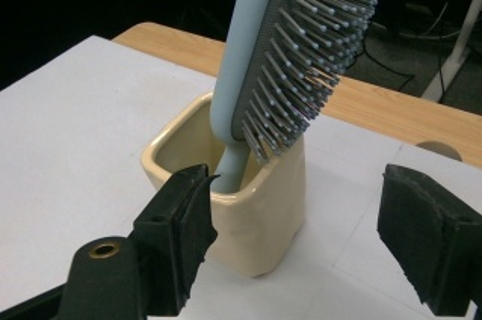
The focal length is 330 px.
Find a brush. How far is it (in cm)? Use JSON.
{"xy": [256, 94], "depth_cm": 14.6}
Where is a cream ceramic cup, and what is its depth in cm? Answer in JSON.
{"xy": [257, 213], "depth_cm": 18.6}
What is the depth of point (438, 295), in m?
0.08
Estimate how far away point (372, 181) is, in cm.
30.0
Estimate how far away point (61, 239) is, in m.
0.29
